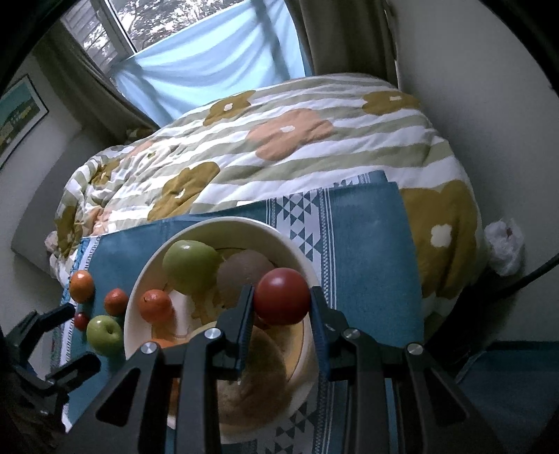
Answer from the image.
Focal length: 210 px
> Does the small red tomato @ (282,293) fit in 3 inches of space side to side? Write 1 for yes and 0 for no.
1
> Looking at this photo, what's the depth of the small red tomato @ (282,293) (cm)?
10.4 centimetres
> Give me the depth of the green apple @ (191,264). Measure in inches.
6.4 inches
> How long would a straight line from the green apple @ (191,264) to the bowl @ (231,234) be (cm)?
5.1 centimetres
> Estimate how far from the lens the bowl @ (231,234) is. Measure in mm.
198 millimetres
